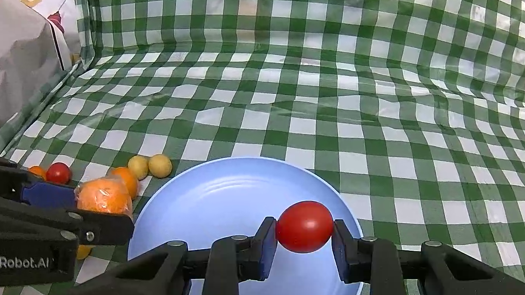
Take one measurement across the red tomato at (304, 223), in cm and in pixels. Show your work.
Actual size ≈ 2.5 cm
Edges: (304, 201), (304, 252)
Size in pixels = 252 - 201 = 51 px
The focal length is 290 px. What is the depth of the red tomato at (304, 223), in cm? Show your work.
Distance = focal length × actual size / size in pixels = 290 × 2.5 / 51 = 14.2 cm
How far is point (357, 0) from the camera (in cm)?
44.7
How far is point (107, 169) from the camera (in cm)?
29.0
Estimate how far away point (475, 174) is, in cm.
33.6
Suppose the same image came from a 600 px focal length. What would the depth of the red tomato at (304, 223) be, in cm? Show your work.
Distance = focal length × actual size / size in pixels = 600 × 2.5 / 51 = 29.4 cm
